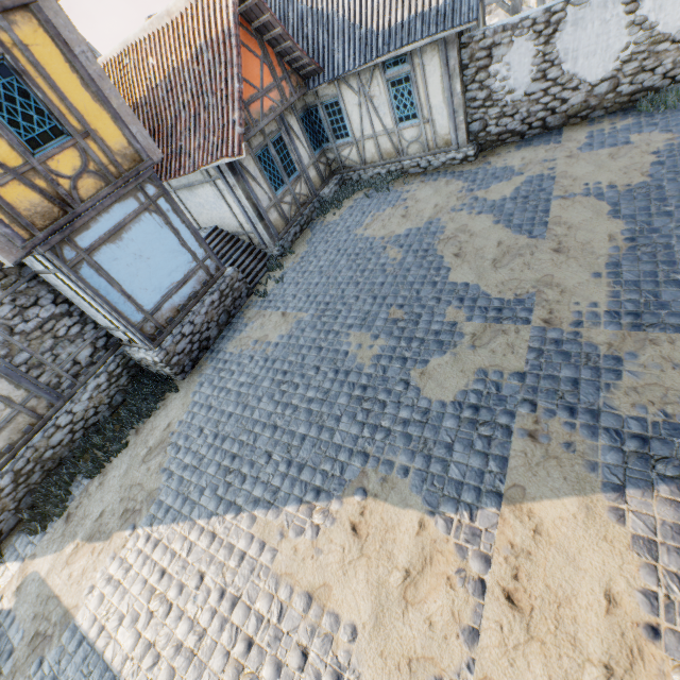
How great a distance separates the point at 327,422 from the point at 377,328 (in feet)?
7.66

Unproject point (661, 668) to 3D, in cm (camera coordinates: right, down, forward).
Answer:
(292, 299, 309)

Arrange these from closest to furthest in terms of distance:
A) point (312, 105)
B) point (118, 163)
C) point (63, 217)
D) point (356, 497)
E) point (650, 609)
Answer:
1. point (650, 609)
2. point (356, 497)
3. point (63, 217)
4. point (118, 163)
5. point (312, 105)

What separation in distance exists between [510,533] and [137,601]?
222 inches

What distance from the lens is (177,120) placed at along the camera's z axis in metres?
9.50

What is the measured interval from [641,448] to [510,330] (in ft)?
8.17

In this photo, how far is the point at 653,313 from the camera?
5.31 metres

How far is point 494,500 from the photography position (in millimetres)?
4438

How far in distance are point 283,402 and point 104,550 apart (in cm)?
410

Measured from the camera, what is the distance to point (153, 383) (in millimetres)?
8930

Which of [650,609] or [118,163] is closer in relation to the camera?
[650,609]

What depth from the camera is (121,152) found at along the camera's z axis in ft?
24.3

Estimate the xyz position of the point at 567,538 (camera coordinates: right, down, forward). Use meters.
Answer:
(2.63, 2.29, 3.92)

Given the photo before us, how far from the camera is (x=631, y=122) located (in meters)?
8.98

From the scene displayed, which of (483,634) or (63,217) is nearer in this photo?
(483,634)

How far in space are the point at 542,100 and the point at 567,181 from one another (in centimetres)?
330

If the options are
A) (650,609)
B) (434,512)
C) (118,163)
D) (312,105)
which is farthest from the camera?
(312,105)

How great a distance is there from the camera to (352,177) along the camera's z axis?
42.6 feet

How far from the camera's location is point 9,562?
6824 millimetres

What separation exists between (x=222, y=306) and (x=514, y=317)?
729 cm

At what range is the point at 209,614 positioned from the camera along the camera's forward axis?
480 cm

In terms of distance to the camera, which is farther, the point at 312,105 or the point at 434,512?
the point at 312,105

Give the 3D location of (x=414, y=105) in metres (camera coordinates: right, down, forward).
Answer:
(2.29, -7.18, 10.41)
